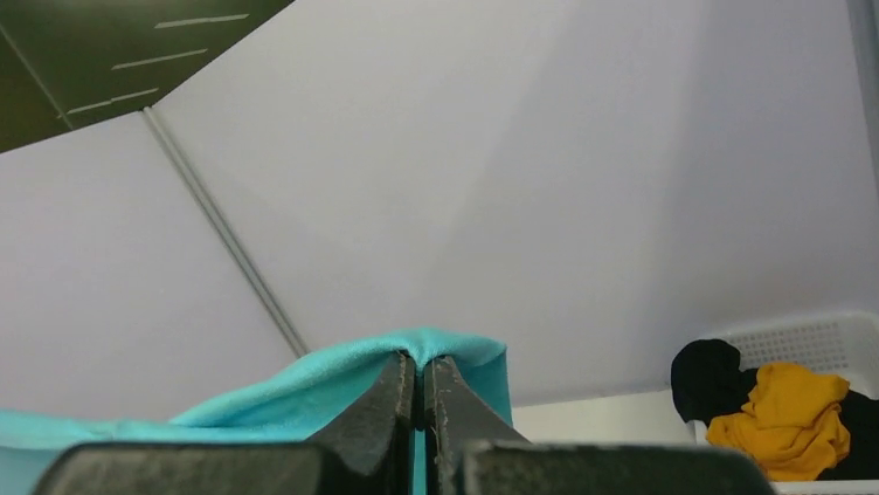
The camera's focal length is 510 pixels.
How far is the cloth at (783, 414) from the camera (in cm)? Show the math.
Actual size ≈ 15.0 cm
Endpoints: (749, 394), (846, 453)
Size in the image = √((846 − 749)² + (453 − 394)²) = 114 px
Depth = focal length × actual size ÷ size in the image = 510 × 15.0 ÷ 114 = 67.1 cm
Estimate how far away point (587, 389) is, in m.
1.06
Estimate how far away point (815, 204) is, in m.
0.74
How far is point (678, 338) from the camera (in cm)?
92.7
